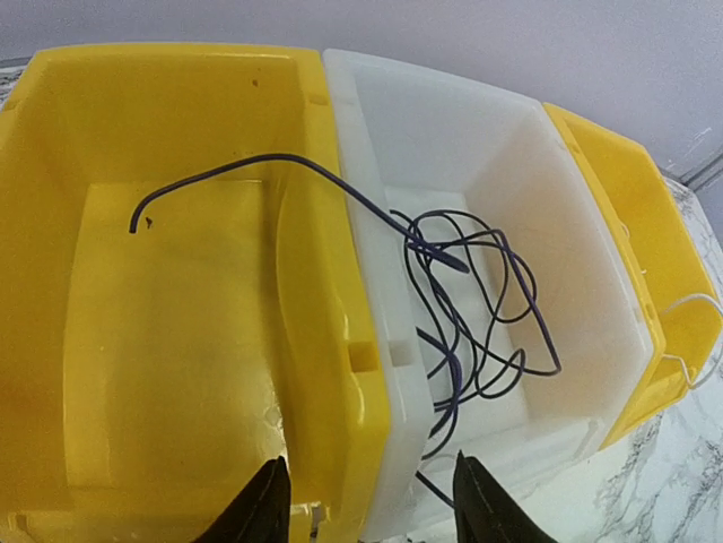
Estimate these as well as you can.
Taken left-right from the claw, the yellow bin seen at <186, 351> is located 0.077 meters to the left.
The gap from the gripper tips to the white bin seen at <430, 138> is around 0.156 meters.
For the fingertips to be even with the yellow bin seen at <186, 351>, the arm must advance 0.057 meters.
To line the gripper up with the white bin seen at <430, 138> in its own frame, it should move 0.030 meters to the right and 0.075 meters up.
